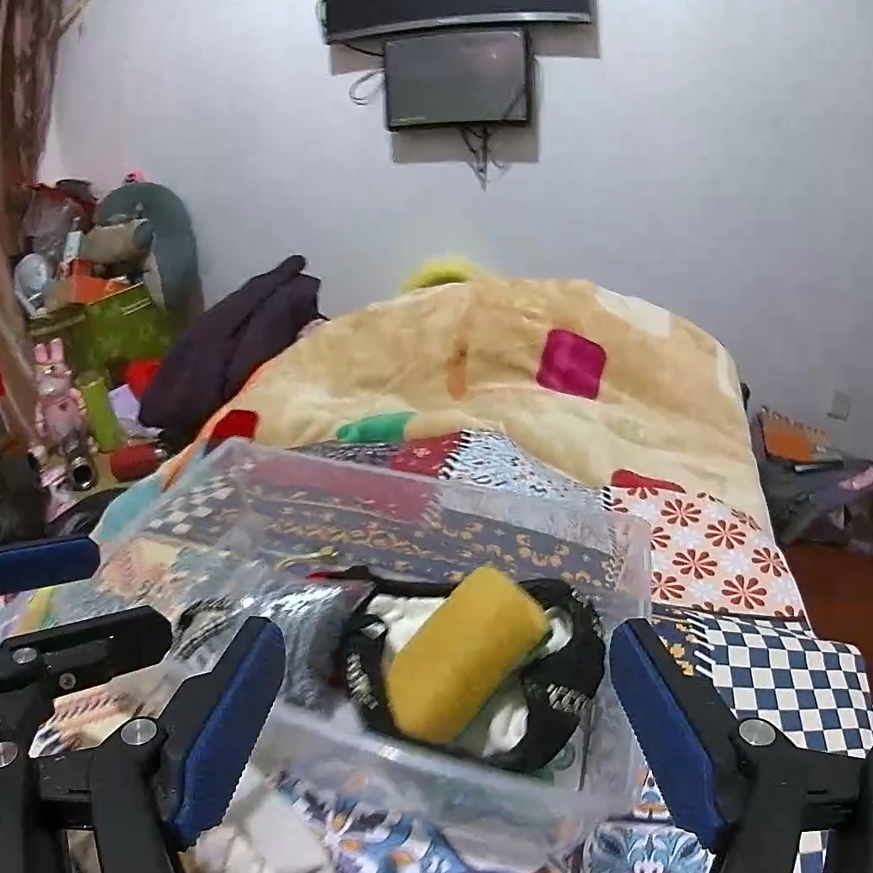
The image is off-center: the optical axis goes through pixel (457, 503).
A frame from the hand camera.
Query: Roughly where is the yellow sponge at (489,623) relative to the camera, in inches? Use x right, y down, z forward for the axes and give x, y, z.
Result: (0.6, 1.7, 6.8)
